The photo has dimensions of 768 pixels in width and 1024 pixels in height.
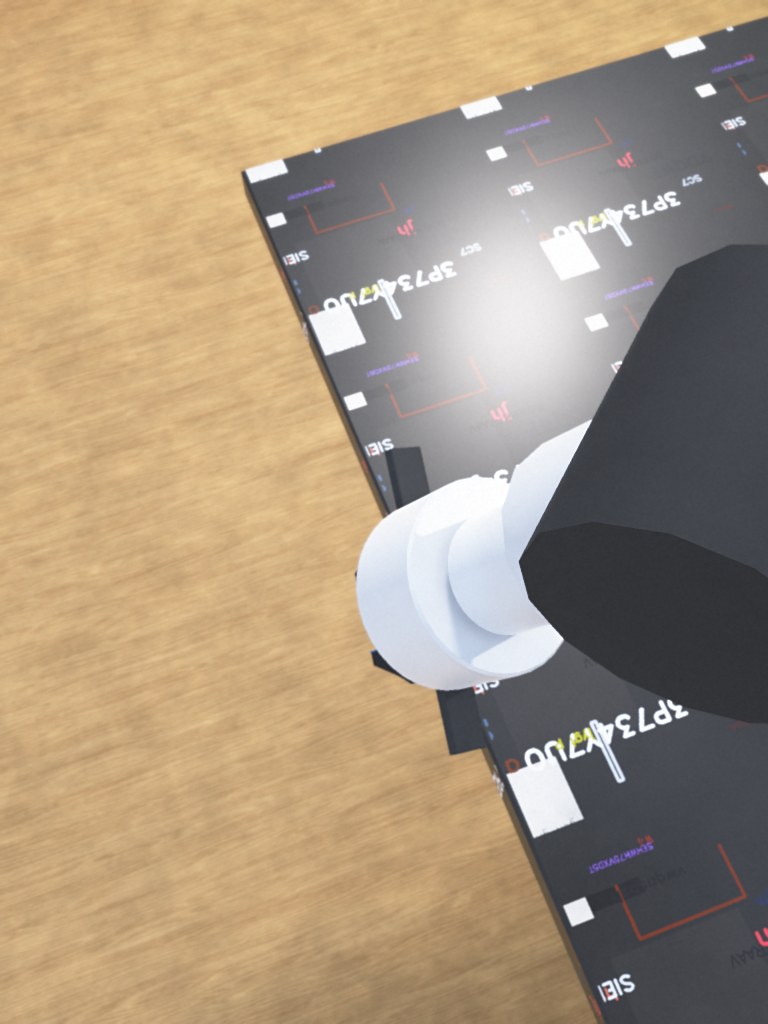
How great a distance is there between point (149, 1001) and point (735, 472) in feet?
4.020

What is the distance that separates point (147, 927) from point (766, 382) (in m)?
1.236

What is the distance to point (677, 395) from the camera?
318mm

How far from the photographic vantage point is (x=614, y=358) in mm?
778

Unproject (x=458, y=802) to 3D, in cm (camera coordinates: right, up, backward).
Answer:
(9.0, -34.9, -142.7)

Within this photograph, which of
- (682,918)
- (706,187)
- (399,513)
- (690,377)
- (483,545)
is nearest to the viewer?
(690,377)

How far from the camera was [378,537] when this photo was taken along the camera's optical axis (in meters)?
0.468

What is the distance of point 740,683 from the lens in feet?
1.101

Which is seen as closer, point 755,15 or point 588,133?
point 588,133

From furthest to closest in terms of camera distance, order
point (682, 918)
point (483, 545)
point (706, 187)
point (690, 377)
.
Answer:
point (706, 187) > point (682, 918) > point (483, 545) > point (690, 377)

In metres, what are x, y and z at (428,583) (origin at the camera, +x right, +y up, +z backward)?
(0.016, -0.026, -0.438)

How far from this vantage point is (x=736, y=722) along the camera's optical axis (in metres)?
0.650

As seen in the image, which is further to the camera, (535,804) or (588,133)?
(588,133)

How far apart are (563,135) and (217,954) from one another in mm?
970

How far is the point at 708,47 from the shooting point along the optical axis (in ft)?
3.028

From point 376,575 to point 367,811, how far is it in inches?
40.41

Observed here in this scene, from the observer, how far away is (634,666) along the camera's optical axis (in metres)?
0.360

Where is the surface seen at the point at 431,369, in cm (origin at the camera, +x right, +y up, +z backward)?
(3.1, 9.4, -78.0)

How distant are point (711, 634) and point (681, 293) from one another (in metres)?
0.102

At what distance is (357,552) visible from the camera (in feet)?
5.262

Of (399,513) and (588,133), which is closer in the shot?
(399,513)

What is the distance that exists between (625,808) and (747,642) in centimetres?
33.9

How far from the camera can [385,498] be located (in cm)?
73.2
